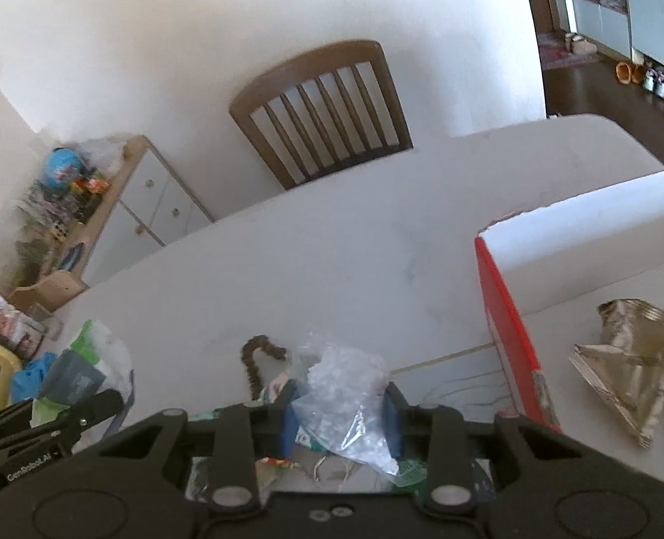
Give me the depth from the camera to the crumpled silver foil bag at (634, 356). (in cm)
Close to 18 cm.
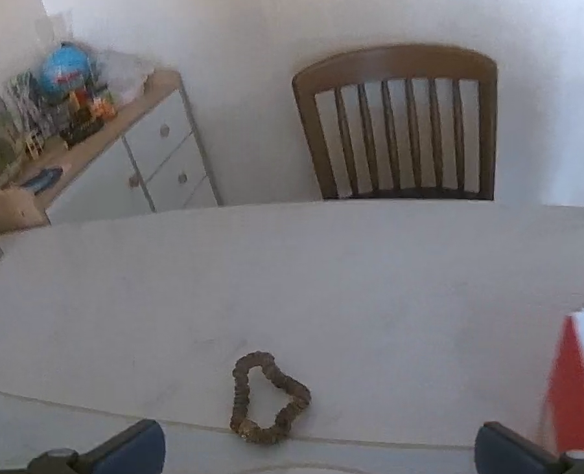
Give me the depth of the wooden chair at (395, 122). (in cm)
Close to 113 cm.
